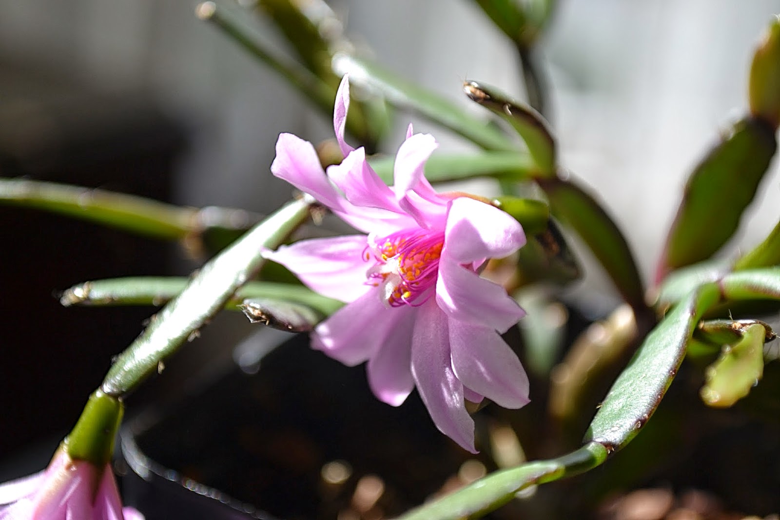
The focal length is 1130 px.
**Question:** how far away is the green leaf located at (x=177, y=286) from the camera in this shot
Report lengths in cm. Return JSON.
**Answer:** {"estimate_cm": 14.9}

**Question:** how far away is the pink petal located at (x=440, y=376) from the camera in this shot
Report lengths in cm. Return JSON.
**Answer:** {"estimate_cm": 13.0}

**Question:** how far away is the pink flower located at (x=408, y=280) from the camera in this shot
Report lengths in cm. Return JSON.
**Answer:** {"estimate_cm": 13.5}

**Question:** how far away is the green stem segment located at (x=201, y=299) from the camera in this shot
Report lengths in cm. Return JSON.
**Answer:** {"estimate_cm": 13.1}

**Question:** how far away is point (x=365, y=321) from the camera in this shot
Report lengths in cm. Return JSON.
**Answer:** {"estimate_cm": 13.9}

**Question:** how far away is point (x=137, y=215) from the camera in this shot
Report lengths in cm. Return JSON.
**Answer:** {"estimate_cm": 17.4}

